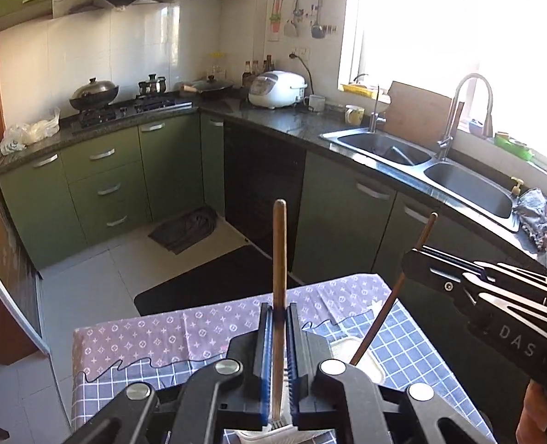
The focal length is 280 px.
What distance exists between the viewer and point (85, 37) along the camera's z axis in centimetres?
125.4

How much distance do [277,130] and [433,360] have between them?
1006 mm

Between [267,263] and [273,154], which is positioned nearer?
[273,154]

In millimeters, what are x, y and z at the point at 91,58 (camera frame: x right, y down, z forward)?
(-1202, -1114, 1358)

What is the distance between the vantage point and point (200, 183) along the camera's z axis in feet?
6.140

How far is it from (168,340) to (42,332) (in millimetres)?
1221

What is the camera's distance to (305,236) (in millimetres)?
1252

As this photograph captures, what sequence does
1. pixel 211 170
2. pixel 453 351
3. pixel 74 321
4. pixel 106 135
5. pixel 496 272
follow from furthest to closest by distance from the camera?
pixel 211 170 → pixel 106 135 → pixel 74 321 → pixel 453 351 → pixel 496 272

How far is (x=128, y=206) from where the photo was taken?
157.5 cm

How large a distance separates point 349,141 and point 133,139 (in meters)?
1.135

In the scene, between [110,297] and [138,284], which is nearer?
[110,297]

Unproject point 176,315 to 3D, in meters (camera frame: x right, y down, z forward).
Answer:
(-0.167, 0.158, 0.447)

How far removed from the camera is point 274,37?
5.304 feet

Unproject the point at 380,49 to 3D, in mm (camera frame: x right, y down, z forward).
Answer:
(569, -950, 1252)

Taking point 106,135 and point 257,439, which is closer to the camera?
point 257,439

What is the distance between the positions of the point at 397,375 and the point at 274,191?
104.4cm

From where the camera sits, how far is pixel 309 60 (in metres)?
1.516

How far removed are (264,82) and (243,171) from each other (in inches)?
20.77

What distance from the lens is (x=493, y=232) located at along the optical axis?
59.1 cm

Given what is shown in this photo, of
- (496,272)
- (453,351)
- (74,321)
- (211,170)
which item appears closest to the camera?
(496,272)

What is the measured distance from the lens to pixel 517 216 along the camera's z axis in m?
0.674

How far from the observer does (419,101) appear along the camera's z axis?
44.20 inches

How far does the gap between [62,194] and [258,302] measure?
1390 mm
